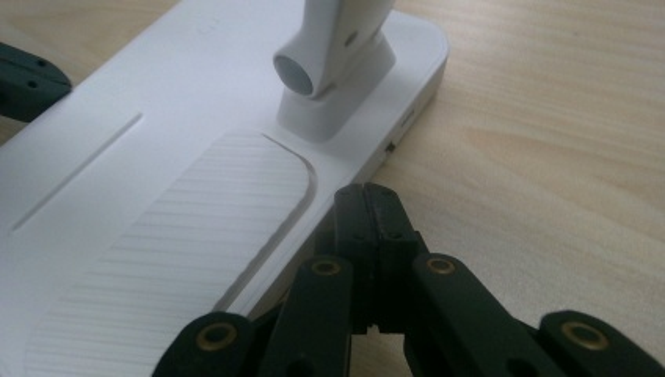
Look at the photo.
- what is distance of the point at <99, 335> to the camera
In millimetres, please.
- Approximately 79 millimetres
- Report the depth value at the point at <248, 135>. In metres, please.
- Approximately 0.102 metres
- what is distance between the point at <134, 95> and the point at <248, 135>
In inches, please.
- Approximately 2.1 inches
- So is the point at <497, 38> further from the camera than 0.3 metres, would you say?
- No
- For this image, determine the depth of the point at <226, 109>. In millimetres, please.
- Approximately 110 millimetres
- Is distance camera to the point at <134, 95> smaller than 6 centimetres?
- No
